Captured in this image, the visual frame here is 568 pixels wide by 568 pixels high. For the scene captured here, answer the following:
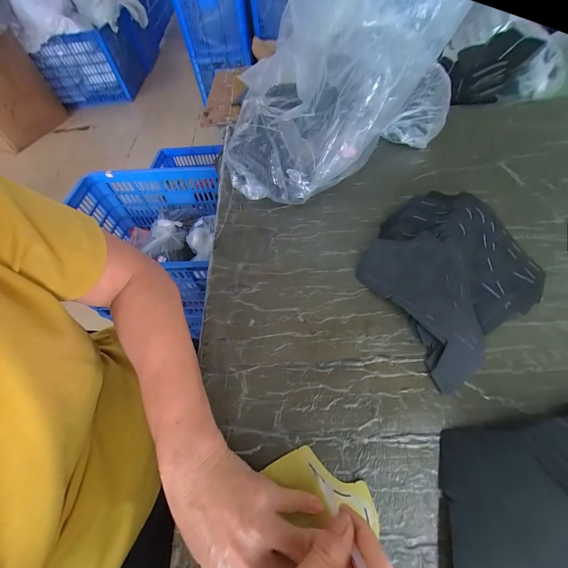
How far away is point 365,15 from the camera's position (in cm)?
33.6

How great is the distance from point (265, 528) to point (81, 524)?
0.176 m

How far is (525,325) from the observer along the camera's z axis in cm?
31.4

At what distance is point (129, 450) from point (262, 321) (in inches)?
7.62

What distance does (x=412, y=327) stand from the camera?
0.319 metres

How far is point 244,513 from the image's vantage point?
0.190 meters

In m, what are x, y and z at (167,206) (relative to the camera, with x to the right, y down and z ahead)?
(-0.435, -0.288, 0.953)

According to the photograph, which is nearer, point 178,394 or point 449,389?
point 178,394

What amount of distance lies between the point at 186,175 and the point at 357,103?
0.703 metres

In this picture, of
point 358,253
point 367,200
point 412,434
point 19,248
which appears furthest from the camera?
point 367,200

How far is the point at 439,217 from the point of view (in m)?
0.355

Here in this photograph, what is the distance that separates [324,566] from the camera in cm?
16.1

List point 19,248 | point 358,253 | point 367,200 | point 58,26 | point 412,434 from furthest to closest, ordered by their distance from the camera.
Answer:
point 58,26
point 367,200
point 358,253
point 412,434
point 19,248

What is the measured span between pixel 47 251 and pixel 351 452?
1.061 feet

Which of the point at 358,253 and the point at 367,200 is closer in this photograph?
the point at 358,253

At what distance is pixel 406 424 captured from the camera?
26.8 cm

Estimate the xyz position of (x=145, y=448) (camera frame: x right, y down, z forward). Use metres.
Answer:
(-0.151, 0.179, 0.277)

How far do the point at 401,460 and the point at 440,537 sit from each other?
2.32 inches

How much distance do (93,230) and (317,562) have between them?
0.316m

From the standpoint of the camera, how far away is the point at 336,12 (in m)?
0.312

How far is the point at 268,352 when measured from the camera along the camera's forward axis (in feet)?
1.023

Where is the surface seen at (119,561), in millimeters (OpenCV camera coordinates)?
(-159, 269, 246)

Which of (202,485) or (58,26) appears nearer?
(202,485)
